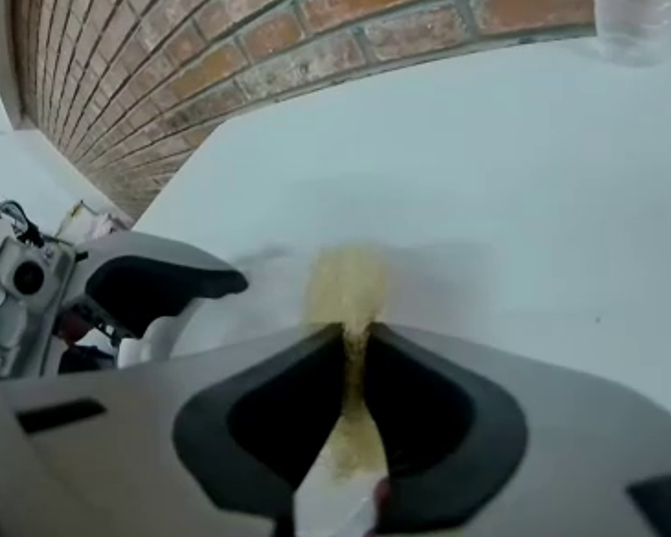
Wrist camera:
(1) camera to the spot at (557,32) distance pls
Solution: I'd estimate 15.5 cm.
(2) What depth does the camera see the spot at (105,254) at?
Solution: Around 14.2 cm.
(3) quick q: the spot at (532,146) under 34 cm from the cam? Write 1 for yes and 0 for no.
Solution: 1
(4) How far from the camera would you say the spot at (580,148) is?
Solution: The camera is 11.9 cm from the spot at (580,148).
